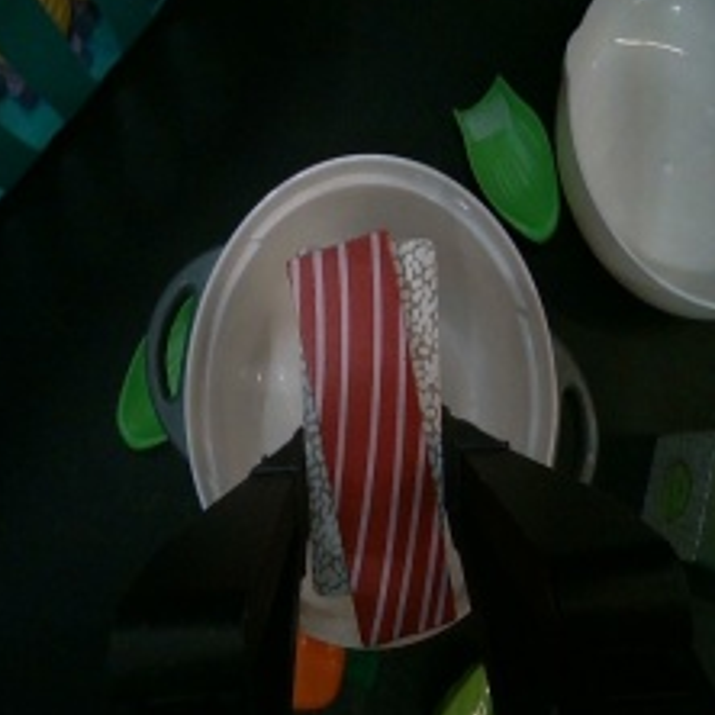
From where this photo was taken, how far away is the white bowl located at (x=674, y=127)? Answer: Around 0.207 m.
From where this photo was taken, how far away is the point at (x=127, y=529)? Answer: Around 0.197 m.
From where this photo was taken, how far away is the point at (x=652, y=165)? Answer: Around 0.206 m.
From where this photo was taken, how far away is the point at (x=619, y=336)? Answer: Around 0.202 m.
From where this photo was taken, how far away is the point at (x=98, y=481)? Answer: Around 0.199 m.
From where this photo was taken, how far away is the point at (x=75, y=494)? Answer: Around 0.199 m.
